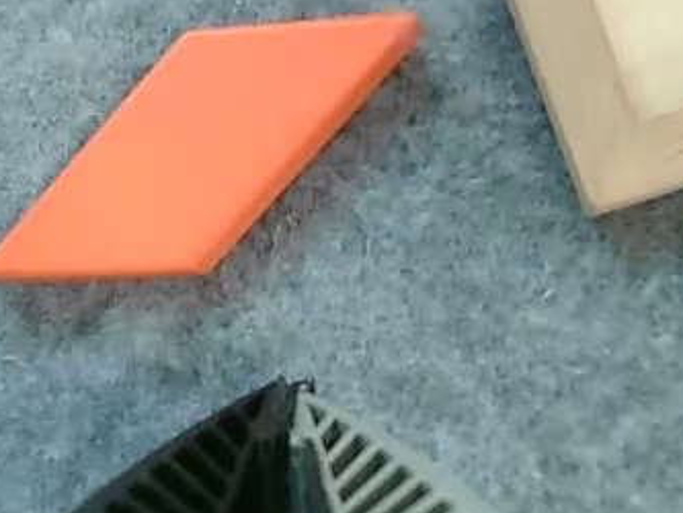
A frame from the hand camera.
1. Which has the lower depth value, pixel (388, 450) or the orange parallelogram at (199, 146)?
Pixel (388, 450)
2. Judging from the image, how far is the orange parallelogram at (199, 146) from pixel (290, 388) (metres)?
0.037 m
3. What's the distance to the wooden tray at (626, 132) from the camera position (metres)?
0.122 m
